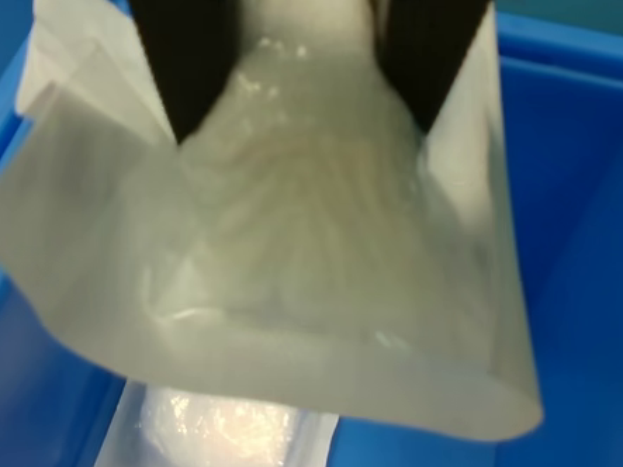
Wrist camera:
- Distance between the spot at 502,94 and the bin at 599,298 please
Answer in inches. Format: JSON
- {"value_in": 2.4}
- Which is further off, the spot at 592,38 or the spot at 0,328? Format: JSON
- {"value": "spot at 592,38"}
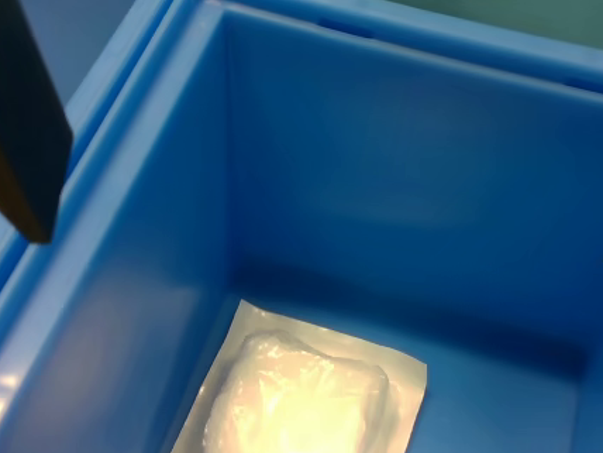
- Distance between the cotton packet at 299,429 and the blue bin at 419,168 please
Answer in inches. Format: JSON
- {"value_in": 3.5}
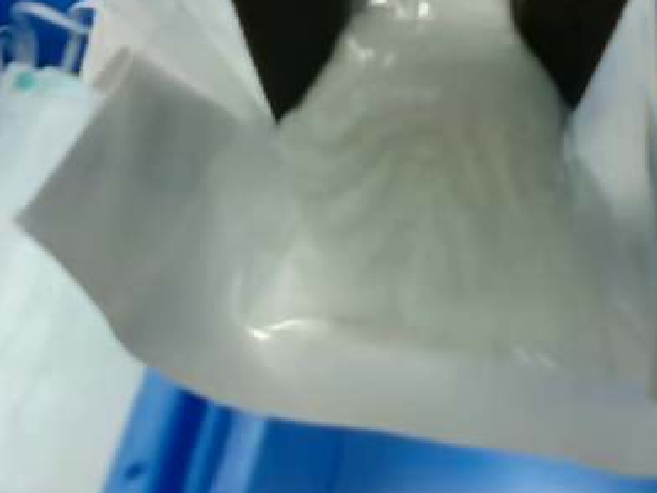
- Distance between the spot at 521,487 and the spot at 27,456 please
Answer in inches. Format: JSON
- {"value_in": 5.6}
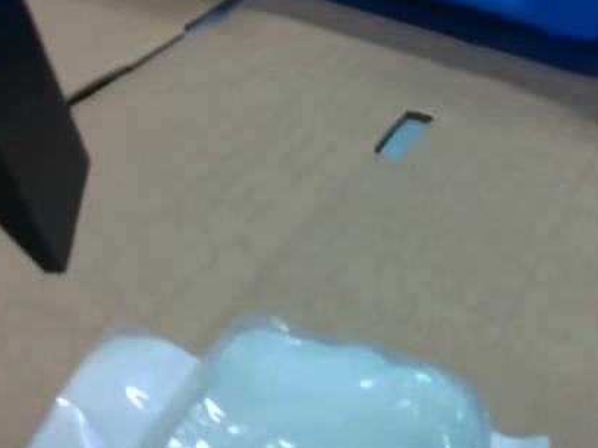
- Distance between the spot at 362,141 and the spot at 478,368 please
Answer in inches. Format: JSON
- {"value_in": 3.4}
